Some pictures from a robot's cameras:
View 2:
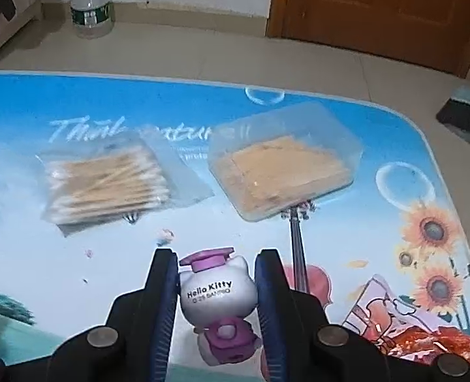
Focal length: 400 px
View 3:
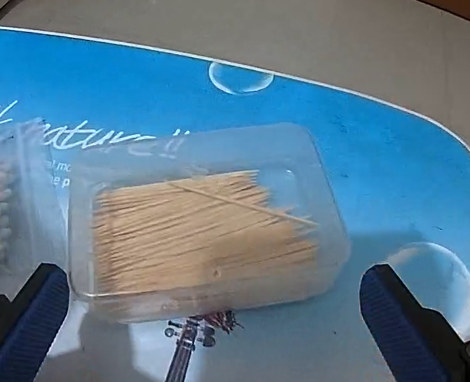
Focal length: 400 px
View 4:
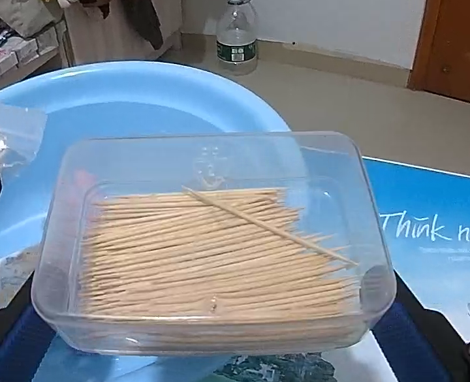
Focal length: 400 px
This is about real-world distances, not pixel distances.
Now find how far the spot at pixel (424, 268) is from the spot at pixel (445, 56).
approx. 1.383 m
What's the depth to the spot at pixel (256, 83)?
approx. 1.503 m
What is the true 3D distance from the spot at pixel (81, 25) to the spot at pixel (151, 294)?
approx. 1.113 m
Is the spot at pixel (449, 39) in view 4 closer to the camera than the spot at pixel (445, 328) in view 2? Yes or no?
no
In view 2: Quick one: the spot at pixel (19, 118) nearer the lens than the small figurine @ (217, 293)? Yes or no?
no
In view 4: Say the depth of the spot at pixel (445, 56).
approx. 1.329 m
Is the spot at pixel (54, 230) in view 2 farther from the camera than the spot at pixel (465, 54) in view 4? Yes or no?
no
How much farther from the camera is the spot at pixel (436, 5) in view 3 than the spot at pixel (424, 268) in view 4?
0.921 m
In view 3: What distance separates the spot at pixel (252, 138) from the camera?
approx. 0.174 m
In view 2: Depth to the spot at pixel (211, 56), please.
approx. 1.408 m
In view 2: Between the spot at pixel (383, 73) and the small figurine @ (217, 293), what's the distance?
approx. 1.545 m
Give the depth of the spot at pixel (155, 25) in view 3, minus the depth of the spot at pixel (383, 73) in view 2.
-0.377 m
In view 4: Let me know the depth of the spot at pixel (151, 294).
approx. 0.105 m
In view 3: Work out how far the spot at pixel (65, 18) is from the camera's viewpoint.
approx. 1.095 m
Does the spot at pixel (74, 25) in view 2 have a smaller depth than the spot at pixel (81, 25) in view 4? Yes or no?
no
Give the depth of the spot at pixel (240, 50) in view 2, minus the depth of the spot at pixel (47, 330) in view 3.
1.350 m
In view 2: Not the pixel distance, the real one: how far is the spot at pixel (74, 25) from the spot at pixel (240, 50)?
approx. 0.670 m
